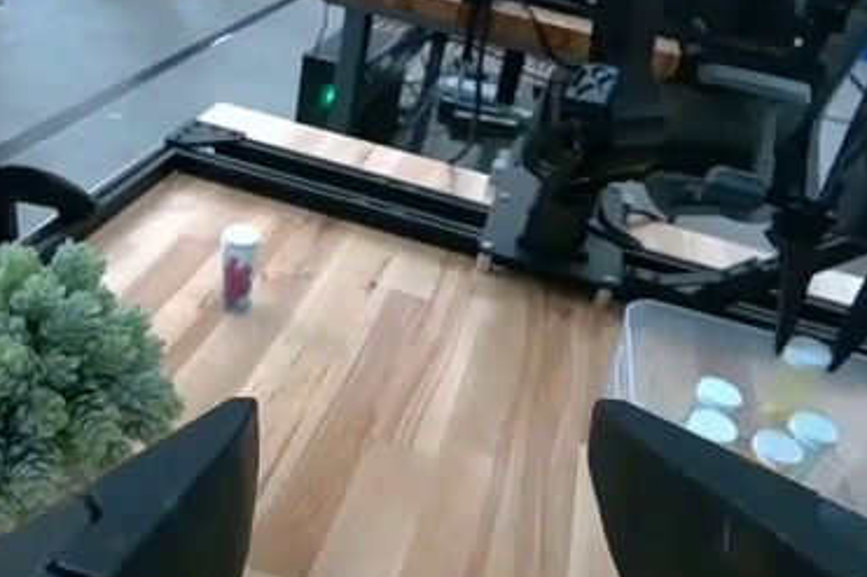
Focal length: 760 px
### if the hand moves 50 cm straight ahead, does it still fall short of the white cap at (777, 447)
no

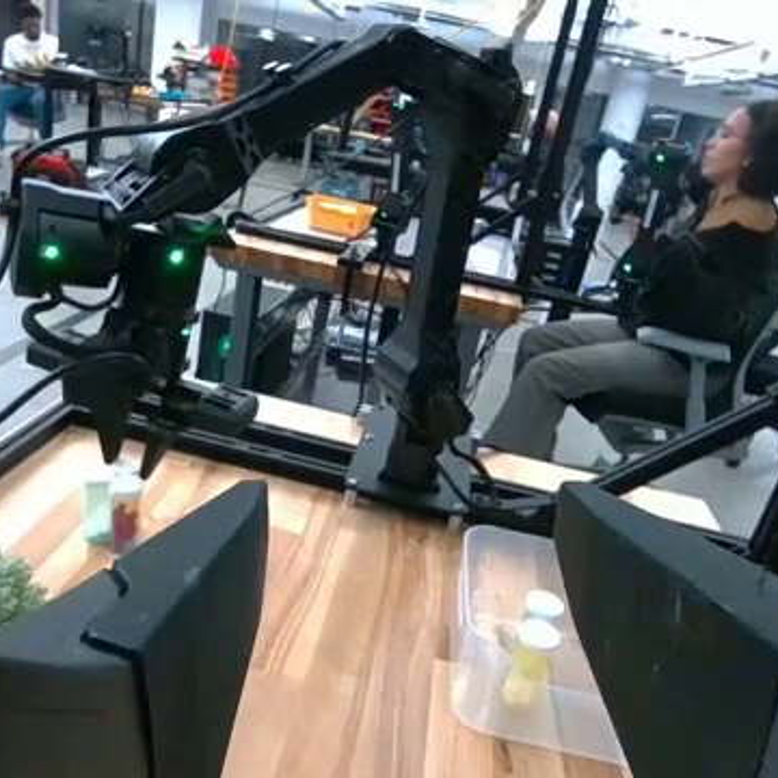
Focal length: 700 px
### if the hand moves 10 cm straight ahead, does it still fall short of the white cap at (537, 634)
yes

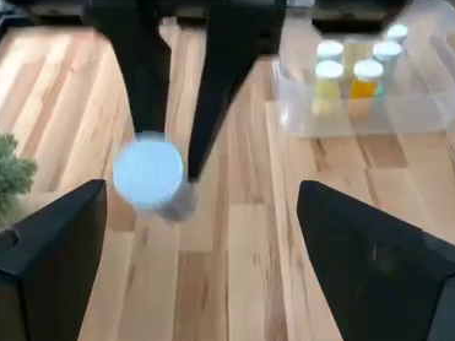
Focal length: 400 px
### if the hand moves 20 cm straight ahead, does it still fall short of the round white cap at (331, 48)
yes

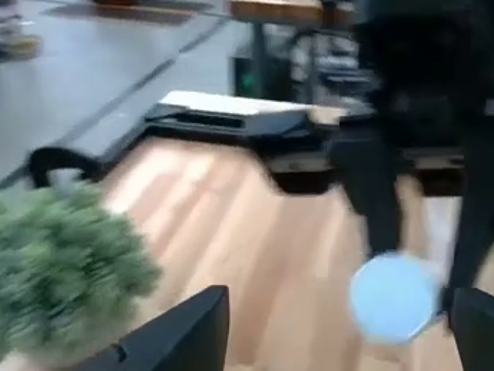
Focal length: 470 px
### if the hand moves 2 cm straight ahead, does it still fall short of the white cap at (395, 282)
yes

